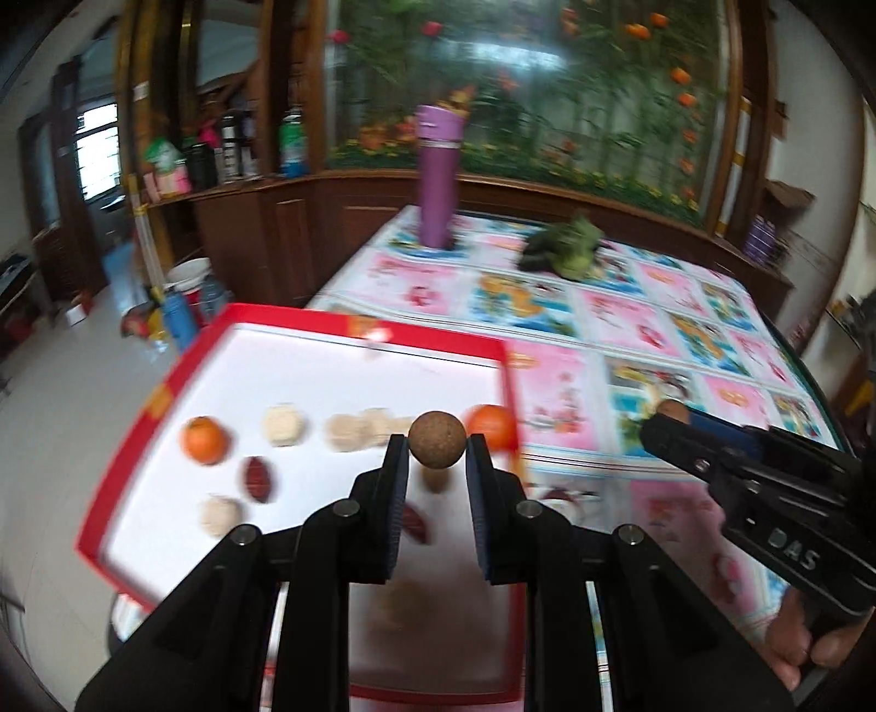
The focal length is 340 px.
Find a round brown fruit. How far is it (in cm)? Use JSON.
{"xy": [436, 436], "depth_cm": 11.3}
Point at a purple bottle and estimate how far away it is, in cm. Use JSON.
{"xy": [439, 127], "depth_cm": 37.6}
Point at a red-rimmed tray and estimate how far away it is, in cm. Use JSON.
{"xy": [257, 359], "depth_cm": 25.8}
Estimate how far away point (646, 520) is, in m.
0.179
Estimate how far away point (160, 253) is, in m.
1.348
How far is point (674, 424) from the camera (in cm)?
10.4
